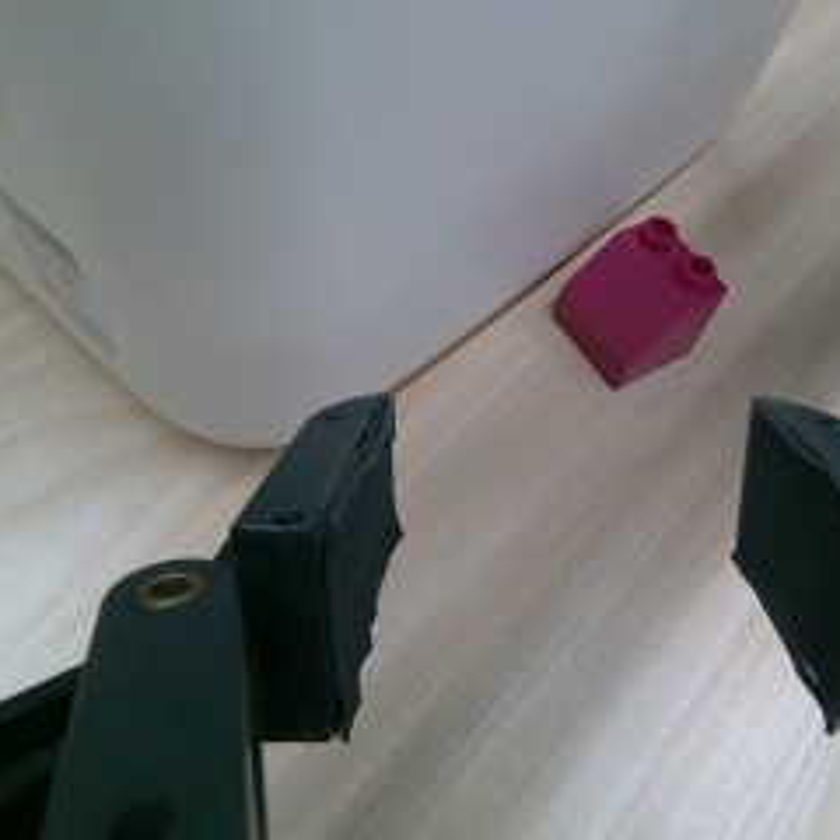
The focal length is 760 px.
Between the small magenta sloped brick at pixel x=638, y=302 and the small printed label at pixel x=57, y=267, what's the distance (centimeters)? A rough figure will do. 14 centimeters
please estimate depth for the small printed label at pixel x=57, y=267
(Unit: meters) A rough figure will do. 0.15 meters
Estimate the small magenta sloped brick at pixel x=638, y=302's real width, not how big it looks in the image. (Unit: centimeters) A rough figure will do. 4 centimeters
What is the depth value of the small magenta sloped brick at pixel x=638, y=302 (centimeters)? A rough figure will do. 21 centimeters
